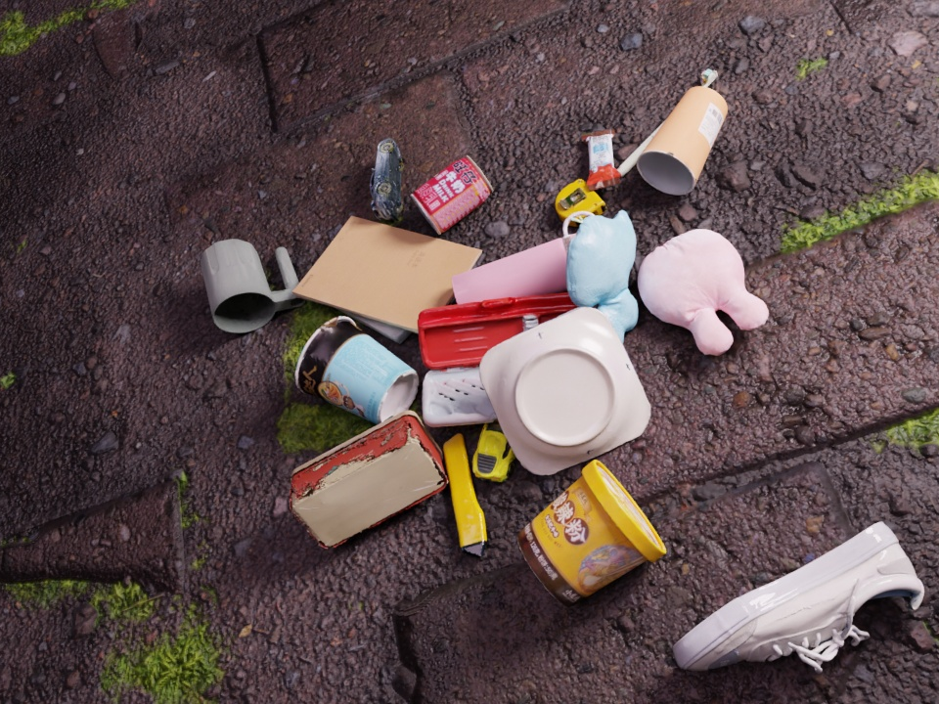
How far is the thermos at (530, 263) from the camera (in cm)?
109.9
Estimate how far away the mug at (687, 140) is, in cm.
111.8
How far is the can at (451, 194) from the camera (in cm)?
119.0
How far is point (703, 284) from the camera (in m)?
1.00
